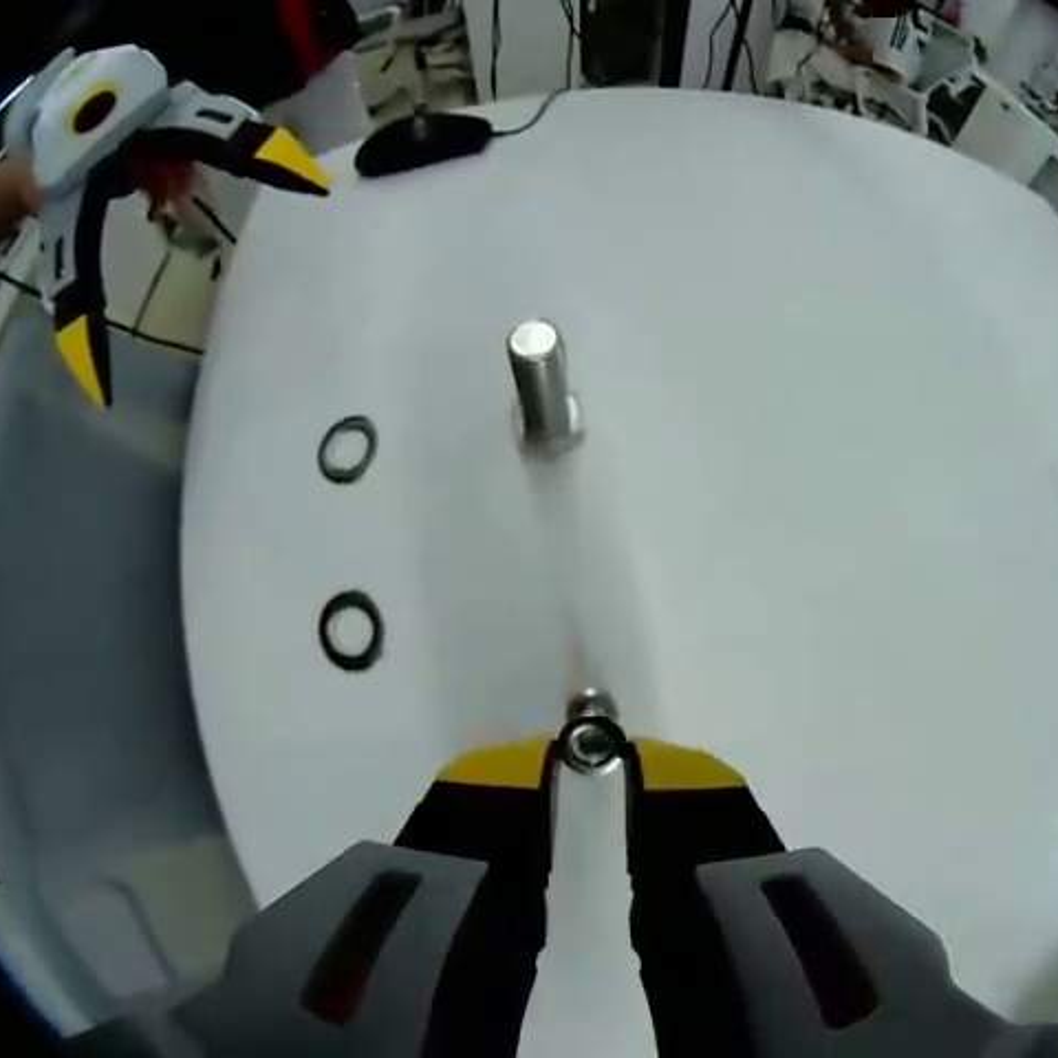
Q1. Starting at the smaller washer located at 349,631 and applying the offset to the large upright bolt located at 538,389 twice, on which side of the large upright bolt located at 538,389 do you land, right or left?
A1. right

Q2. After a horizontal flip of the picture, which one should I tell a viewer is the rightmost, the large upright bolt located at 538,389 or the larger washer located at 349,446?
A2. the larger washer

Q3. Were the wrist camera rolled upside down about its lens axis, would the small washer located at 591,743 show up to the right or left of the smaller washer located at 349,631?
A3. left

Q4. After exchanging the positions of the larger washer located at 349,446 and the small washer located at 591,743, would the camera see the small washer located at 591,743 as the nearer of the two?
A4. no

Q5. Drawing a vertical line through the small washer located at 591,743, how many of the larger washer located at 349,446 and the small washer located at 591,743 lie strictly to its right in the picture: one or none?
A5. none

